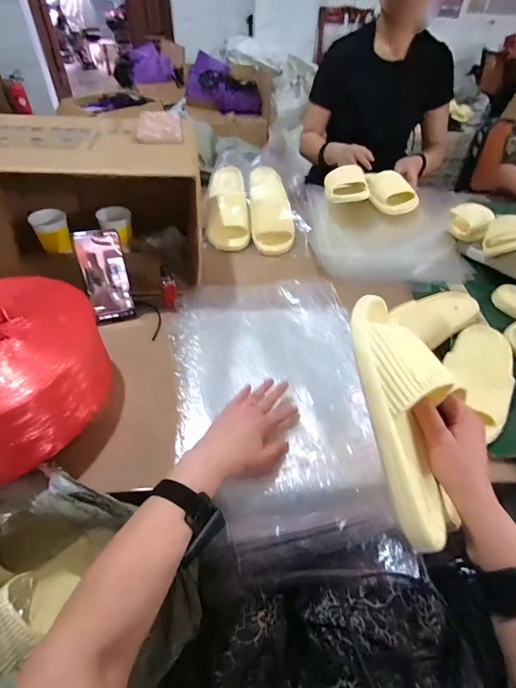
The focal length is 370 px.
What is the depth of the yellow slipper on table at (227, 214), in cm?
90.0
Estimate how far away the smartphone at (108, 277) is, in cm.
64.6
